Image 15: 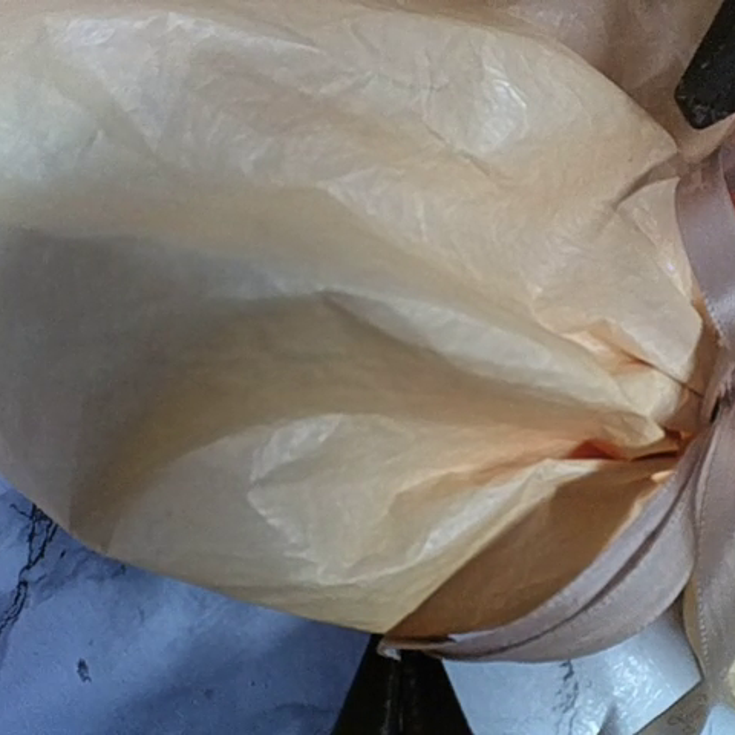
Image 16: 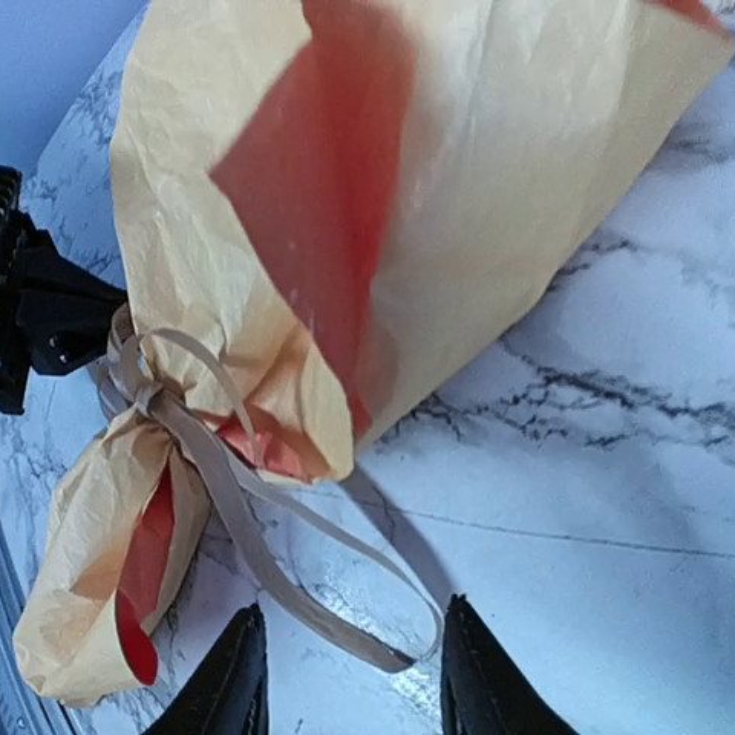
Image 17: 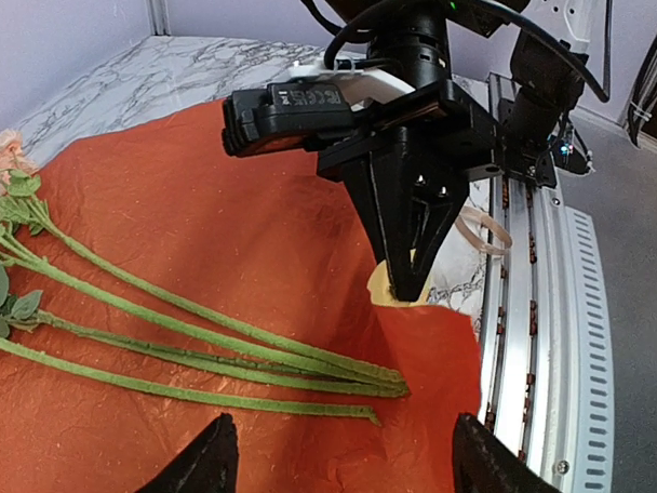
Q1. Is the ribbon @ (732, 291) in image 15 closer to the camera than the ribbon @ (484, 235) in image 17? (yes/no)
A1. yes

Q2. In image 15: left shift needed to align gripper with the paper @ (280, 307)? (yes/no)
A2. yes

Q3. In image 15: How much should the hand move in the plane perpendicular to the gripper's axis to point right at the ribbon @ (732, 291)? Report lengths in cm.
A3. 5.0 cm to the right / 7.1 cm up

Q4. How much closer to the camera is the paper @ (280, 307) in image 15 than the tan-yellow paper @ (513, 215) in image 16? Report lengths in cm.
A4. 6.4 cm

